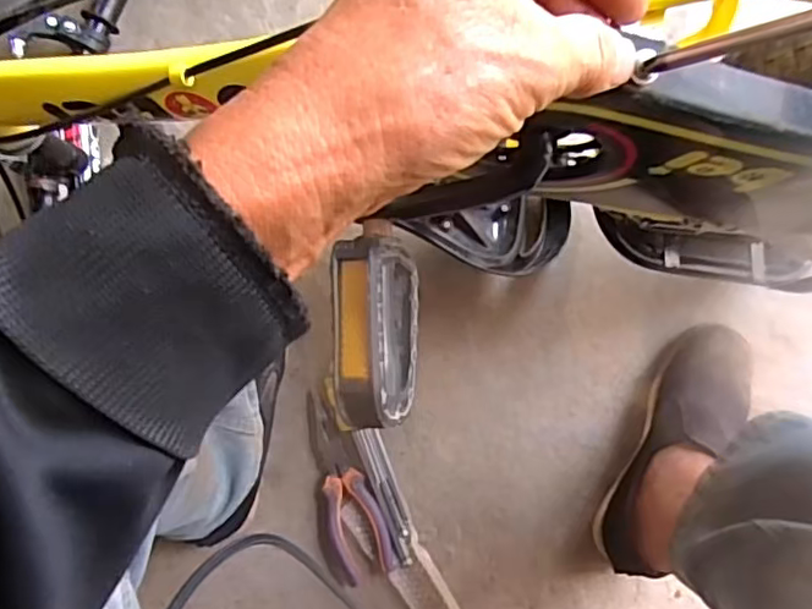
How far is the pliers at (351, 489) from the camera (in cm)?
68.5
